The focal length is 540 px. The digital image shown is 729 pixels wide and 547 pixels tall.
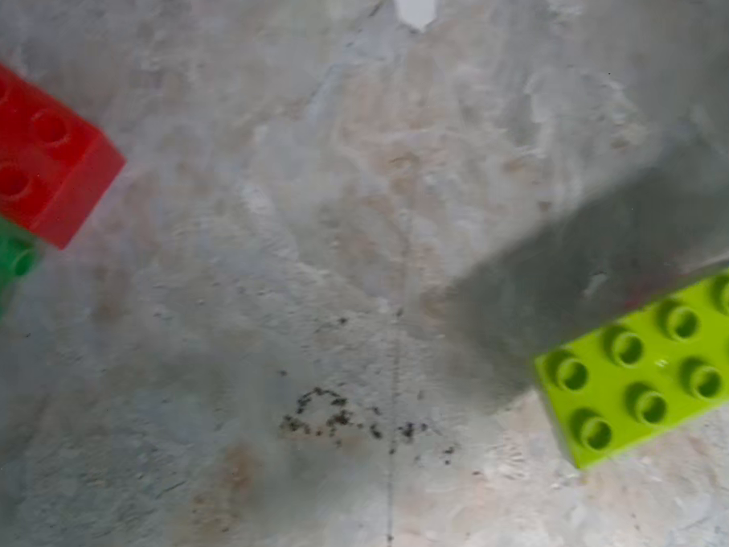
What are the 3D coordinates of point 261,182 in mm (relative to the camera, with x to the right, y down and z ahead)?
(-31, -26, 188)

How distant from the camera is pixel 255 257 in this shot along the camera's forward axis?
0.183m

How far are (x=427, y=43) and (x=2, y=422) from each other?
17.3 cm

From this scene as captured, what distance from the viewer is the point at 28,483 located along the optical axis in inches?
6.50

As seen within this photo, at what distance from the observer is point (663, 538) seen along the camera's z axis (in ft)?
0.566

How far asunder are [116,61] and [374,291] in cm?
10.1

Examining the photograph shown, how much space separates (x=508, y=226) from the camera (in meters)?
0.192

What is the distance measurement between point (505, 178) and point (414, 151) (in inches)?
1.34

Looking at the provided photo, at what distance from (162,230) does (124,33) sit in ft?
0.192

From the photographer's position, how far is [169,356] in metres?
0.175

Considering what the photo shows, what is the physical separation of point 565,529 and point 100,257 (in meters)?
0.170

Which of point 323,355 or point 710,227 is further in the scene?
point 710,227

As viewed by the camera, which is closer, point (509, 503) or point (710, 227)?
point (509, 503)

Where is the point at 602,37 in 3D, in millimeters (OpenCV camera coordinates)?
(94, -85, 211)

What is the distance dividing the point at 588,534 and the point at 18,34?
0.765 ft

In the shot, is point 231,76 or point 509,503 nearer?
point 509,503

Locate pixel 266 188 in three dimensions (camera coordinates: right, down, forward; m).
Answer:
(-0.029, -0.024, 0.188)

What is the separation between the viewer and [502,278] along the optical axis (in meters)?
0.188

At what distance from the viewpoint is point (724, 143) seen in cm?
20.7

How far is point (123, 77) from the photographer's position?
0.628 ft

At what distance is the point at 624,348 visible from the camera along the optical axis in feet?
0.426
